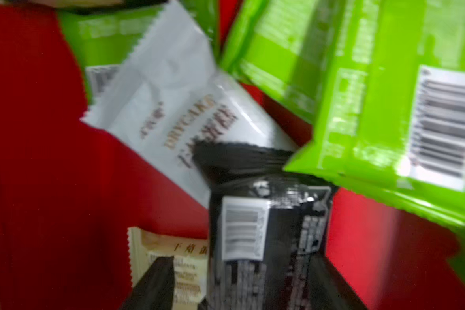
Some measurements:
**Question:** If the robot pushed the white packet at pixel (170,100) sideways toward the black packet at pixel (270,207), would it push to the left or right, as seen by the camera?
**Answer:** right

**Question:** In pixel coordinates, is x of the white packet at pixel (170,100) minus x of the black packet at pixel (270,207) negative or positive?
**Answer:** negative

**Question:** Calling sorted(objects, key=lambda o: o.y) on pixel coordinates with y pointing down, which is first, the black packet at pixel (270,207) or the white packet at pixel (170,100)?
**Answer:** the white packet

